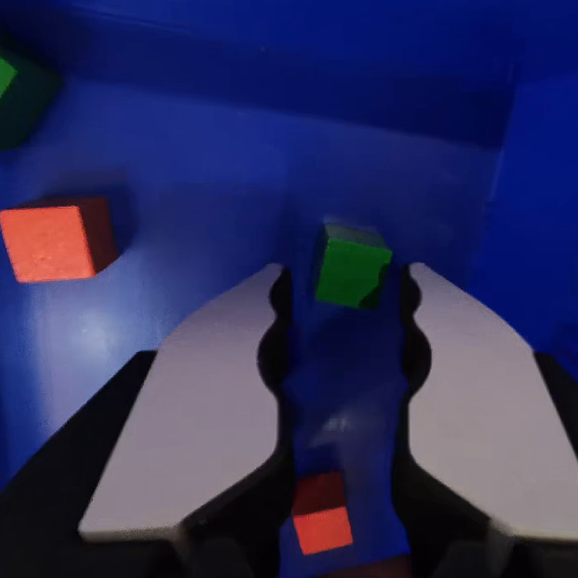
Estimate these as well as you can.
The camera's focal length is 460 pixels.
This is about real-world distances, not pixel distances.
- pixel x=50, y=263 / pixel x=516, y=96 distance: 0.146 m.
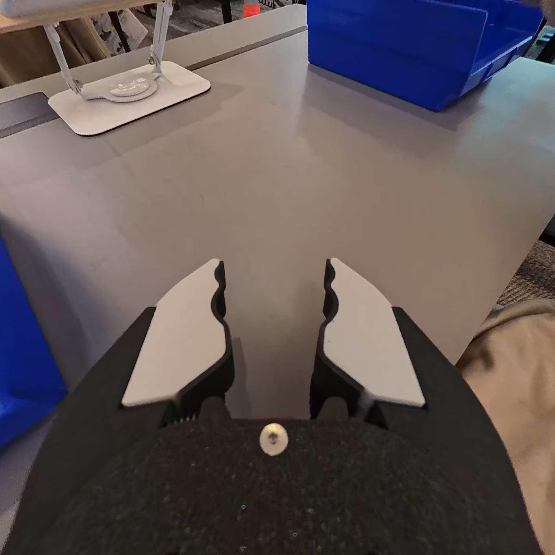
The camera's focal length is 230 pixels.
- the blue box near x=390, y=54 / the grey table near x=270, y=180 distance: 0.274 m.
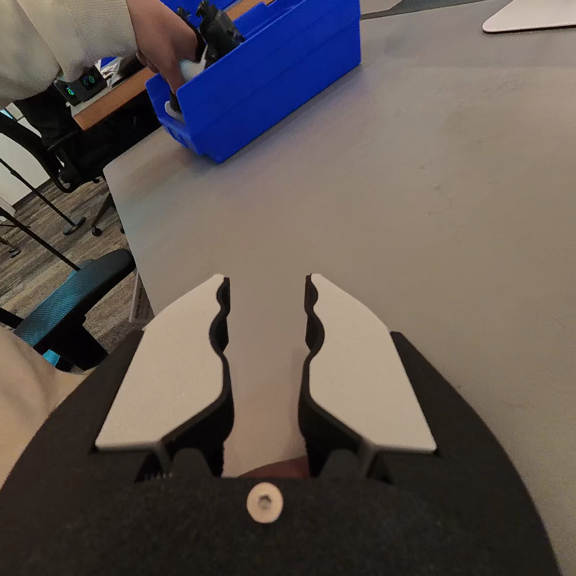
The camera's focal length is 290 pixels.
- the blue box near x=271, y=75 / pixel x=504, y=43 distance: 0.257 m.
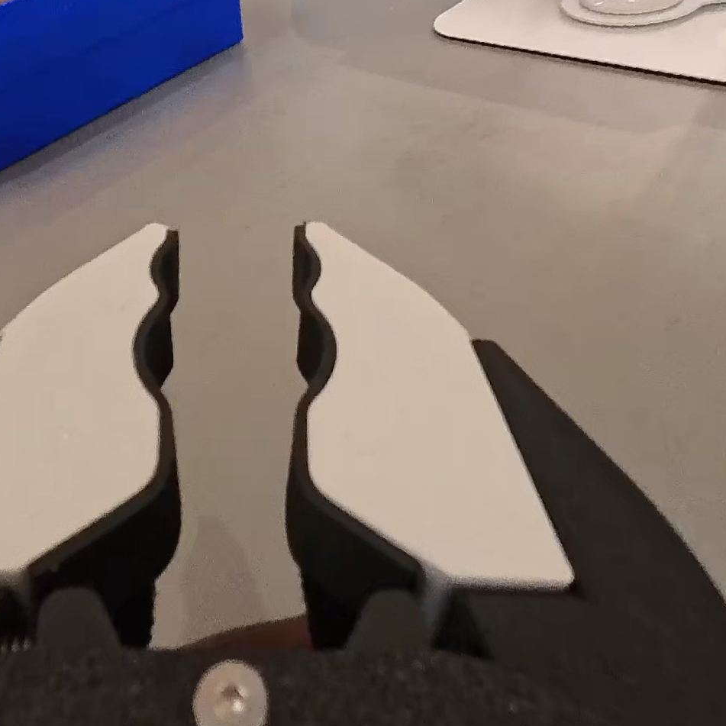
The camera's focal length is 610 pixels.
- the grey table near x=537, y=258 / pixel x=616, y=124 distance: 0.122 m.
